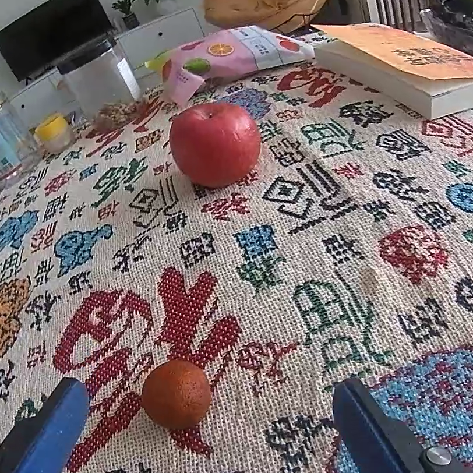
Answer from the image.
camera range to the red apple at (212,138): 9.1 in
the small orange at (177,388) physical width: 1.2 in
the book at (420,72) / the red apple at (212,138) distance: 7.8 in
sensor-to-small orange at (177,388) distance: 5.9 in
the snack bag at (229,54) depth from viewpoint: 14.6 in
